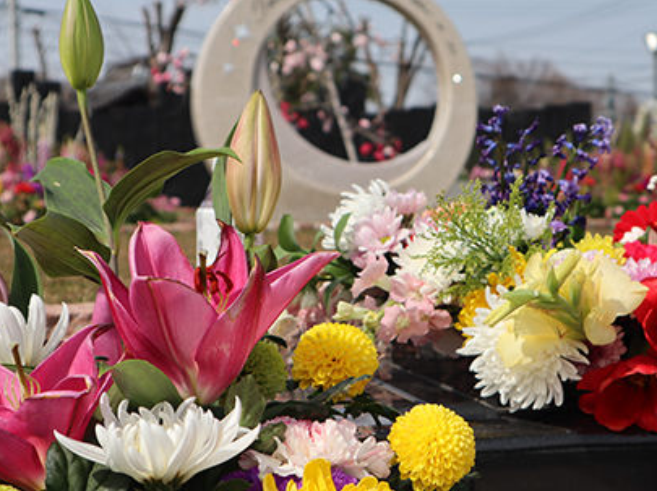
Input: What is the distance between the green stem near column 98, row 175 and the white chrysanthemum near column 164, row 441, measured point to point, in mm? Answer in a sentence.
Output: Going straight from the green stem near column 98, row 175 to the white chrysanthemum near column 164, row 441 covers 194 mm.
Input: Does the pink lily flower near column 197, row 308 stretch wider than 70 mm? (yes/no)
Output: yes
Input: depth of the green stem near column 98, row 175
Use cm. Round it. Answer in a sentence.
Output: The range from the camera to the green stem near column 98, row 175 is 74 cm.
